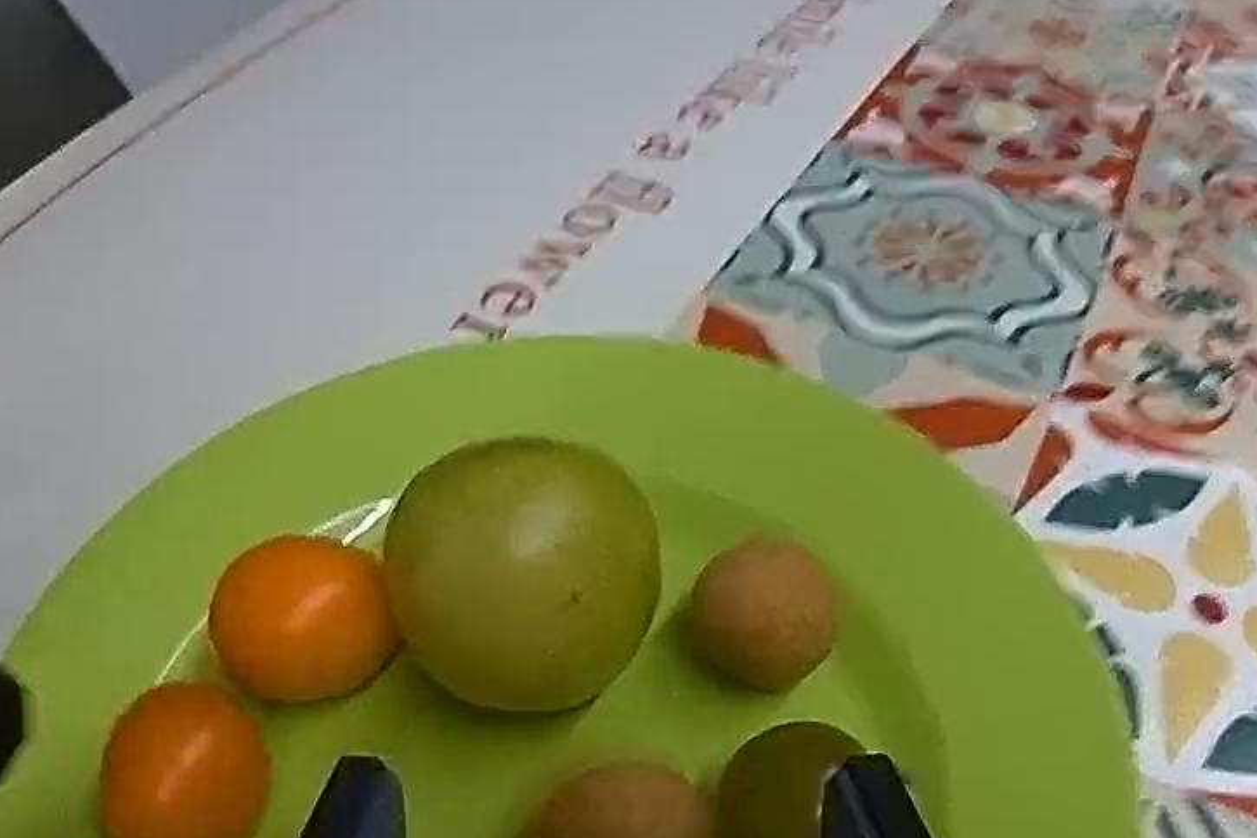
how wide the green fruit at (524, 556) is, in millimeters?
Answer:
47 millimeters
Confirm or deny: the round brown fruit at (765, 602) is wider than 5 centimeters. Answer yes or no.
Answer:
no
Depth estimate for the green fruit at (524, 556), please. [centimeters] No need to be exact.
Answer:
18 centimeters
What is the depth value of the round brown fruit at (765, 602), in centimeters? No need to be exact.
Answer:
19 centimeters
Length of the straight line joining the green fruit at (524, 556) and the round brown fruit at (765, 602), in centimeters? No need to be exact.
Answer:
4 centimeters
